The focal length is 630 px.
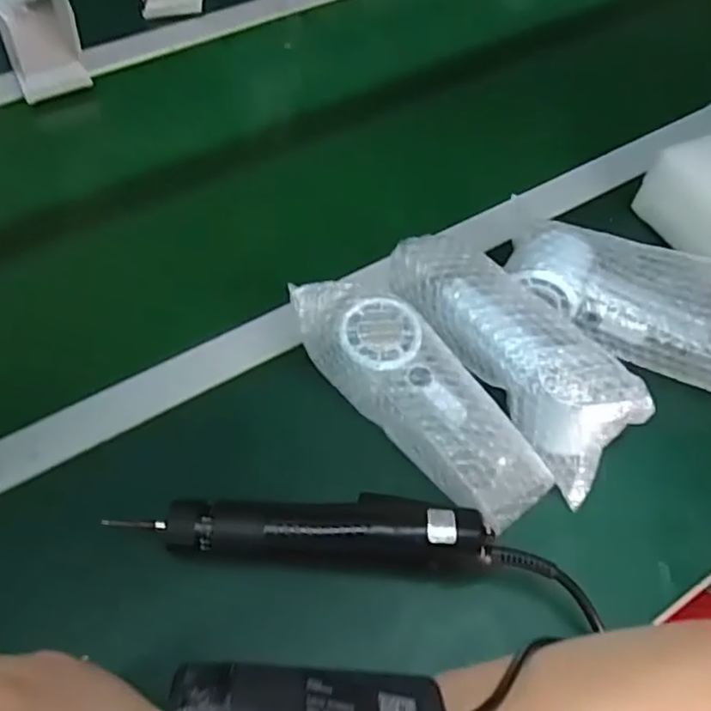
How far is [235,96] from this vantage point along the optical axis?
84.3 centimetres

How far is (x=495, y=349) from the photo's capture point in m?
0.422

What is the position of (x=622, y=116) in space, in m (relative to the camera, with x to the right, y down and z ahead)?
(0.381, -0.342, 0.904)

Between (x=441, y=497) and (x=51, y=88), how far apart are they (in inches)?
24.43

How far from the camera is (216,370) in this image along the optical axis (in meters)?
0.527

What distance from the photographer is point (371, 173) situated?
37.35 inches

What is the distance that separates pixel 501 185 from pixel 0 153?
0.752 m

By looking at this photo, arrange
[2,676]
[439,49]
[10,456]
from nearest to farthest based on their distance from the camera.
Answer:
1. [2,676]
2. [10,456]
3. [439,49]

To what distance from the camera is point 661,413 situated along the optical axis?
0.490 meters

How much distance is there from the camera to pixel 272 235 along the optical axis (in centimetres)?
97.2

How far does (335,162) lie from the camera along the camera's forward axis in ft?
3.089

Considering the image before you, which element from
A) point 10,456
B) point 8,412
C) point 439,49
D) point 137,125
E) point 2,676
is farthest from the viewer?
point 439,49

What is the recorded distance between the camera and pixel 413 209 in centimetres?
95.4

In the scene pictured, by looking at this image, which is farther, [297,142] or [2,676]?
[297,142]

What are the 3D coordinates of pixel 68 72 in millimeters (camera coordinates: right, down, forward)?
(-325, -320, 715)

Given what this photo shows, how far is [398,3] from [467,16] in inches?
4.01

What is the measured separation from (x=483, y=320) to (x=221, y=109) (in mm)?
584

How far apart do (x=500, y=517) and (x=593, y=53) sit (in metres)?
0.771

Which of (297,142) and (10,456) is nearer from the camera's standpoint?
(10,456)

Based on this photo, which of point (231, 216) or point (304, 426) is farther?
point (231, 216)

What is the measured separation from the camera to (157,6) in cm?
79.7

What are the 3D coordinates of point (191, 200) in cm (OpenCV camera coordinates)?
(-23.8, -22.6, 92.2)

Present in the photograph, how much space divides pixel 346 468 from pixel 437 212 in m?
0.614
